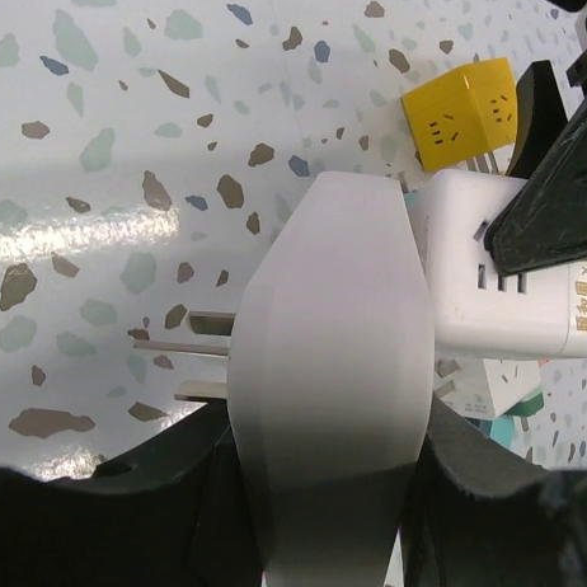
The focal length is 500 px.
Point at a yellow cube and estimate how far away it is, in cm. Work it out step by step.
Pixel: (461, 116)
Opposite edges: (451, 70), (478, 153)
Apparent size = √((478 − 451)² + (153 − 70)²) = 87 px
True size ≈ 5.7 cm
Depth = focal length × true size ÷ apparent size = 500 × 5.7 ÷ 87 = 32.8 cm
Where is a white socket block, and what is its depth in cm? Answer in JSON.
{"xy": [546, 313], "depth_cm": 14.9}
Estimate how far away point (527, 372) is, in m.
0.336
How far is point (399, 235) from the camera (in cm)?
10.8
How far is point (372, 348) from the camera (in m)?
0.073
